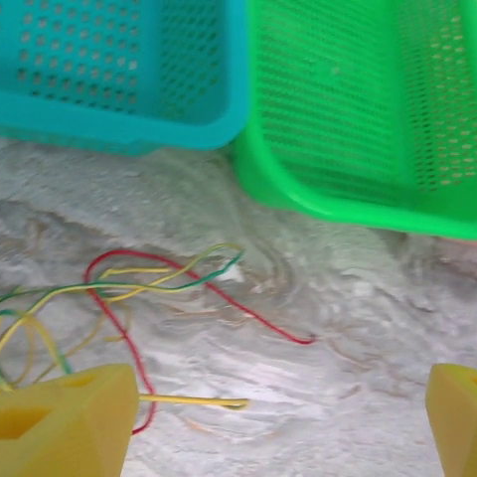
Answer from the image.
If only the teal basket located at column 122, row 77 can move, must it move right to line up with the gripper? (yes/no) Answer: Yes
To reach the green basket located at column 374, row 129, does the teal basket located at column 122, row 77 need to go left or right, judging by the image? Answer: right
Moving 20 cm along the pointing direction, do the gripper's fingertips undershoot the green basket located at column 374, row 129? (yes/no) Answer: Yes
